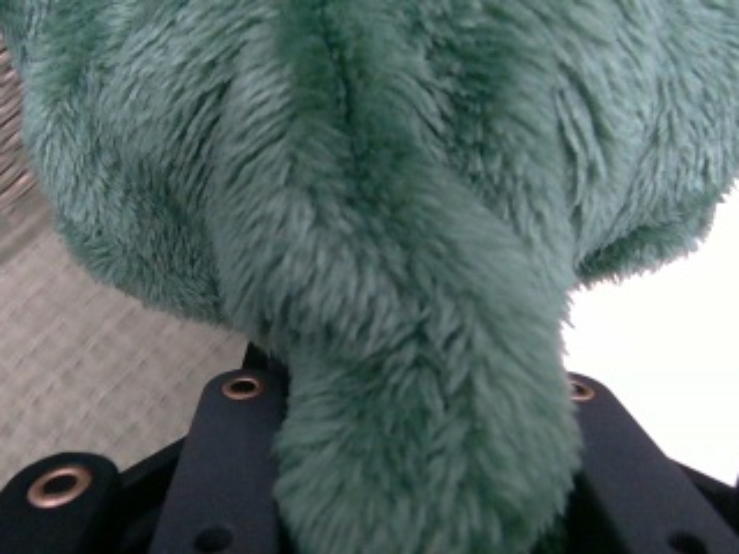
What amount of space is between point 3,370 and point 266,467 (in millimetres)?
286

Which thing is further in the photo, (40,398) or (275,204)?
(40,398)

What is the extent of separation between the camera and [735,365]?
27.6 centimetres

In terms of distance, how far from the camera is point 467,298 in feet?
0.202

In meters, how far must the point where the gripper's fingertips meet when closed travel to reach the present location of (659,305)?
0.233

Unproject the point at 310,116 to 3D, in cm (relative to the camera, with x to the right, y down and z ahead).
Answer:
(-0.8, -2.1, 6.4)

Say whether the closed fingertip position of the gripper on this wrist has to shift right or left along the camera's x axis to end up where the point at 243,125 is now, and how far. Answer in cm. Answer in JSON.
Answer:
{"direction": "left", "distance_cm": 1.8}

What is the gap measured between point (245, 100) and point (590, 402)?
0.228 ft

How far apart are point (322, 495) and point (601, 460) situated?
0.122 ft

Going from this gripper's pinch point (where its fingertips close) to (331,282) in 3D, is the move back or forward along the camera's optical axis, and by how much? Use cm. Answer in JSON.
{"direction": "back", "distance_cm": 5.2}

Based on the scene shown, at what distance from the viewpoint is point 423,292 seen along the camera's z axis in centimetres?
6.2

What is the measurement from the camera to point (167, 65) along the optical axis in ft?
0.218

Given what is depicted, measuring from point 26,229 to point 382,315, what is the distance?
0.321 metres

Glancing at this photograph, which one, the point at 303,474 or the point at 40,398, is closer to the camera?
the point at 303,474

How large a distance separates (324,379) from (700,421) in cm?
27.5

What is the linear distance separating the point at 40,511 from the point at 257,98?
58 mm

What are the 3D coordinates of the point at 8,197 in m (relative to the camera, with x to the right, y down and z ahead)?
(-0.227, -0.050, 0.297)

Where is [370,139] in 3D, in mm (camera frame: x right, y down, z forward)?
(0, -18, 65)

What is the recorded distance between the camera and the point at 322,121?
0.064m

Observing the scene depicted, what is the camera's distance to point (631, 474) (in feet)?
0.216

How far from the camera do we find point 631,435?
0.075 m

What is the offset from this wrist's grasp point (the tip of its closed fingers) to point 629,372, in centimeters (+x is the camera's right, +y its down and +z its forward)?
(13.6, 4.3, 16.1)

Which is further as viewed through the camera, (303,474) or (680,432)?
(680,432)

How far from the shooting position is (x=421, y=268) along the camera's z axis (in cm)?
6.2

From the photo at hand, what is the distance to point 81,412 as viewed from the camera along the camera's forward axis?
26.4 cm
